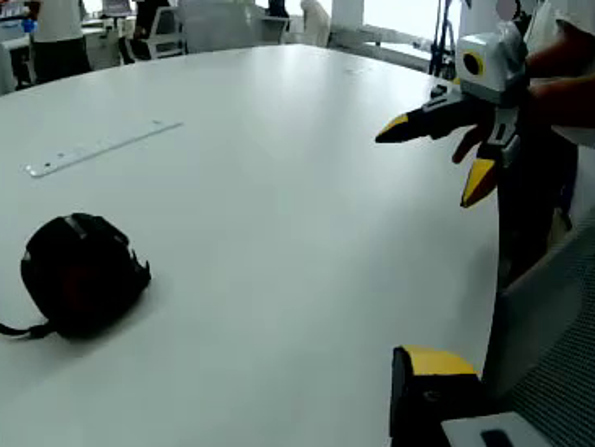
Of point (381,421) and point (233,442), nearest the camera position is point (233,442).
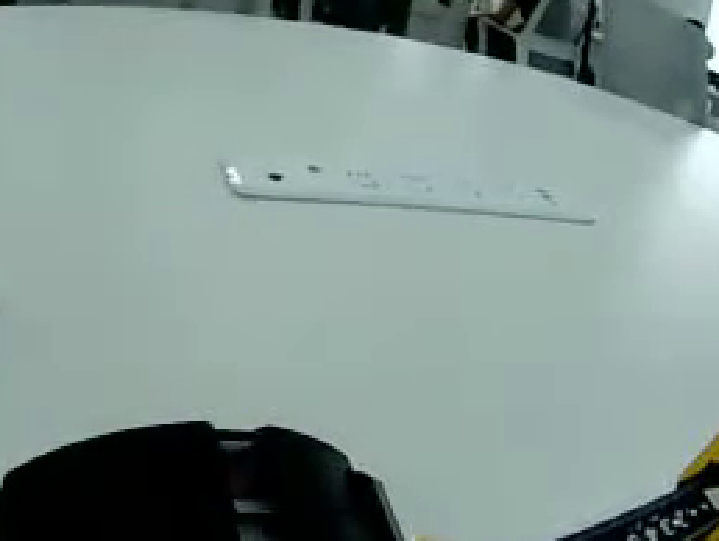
Of point (583,383) and point (190,76), nearest the camera position is point (583,383).
